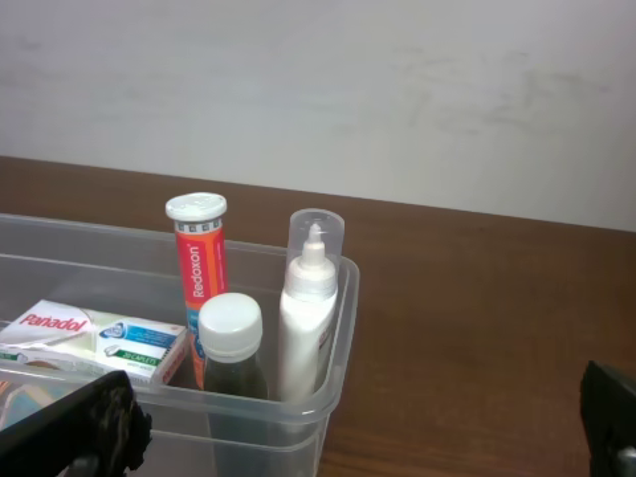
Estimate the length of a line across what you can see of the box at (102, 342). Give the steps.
Physical size ≈ 12.8 cm
Endpoints: (7, 327), (183, 355)
Apparent size = sqrt((183 - 7)^2 + (355 - 327)^2) = 178 px
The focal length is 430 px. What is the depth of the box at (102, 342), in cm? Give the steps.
Distance from the camera = focal length * physical size / apparent size = 430 * 12.8 / 178 = 30.9 cm
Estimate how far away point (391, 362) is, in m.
0.346
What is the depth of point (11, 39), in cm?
60.5
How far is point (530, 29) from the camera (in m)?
0.501
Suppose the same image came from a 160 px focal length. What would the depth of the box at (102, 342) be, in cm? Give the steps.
Distance from the camera = focal length * physical size / apparent size = 160 * 12.8 / 178 = 11.5 cm
